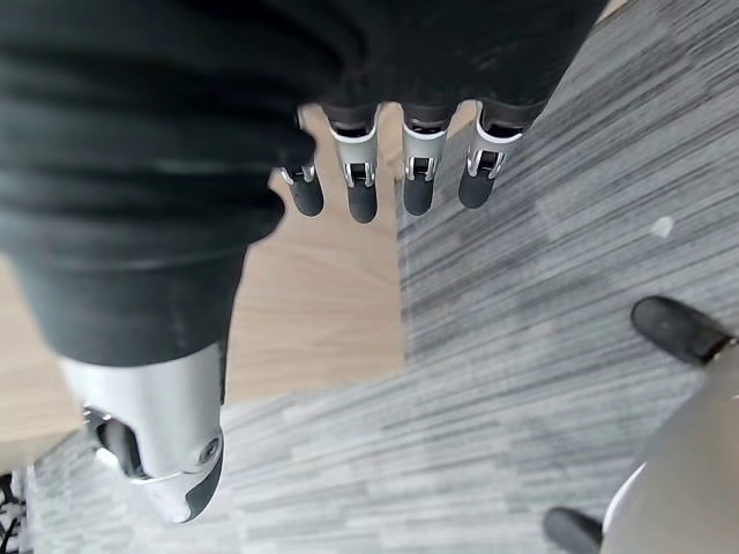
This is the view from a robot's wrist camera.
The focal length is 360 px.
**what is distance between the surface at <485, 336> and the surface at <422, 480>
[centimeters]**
The segment joining the surface at <485, 336> and the surface at <422, 480> has a length of 31.2 cm.

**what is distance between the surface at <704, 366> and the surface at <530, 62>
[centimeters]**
The segment joining the surface at <704, 366> and the surface at <530, 62> has a length of 59.2 cm.

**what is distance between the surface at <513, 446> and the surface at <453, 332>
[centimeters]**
The segment joining the surface at <513, 446> and the surface at <453, 332> has a length of 21.1 cm.

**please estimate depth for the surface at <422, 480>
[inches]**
Measured from the camera, the surface at <422, 480> is 28.0 in away.

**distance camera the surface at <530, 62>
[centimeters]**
The surface at <530, 62> appears at a camera distance of 6.5 cm.

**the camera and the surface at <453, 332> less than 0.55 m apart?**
No

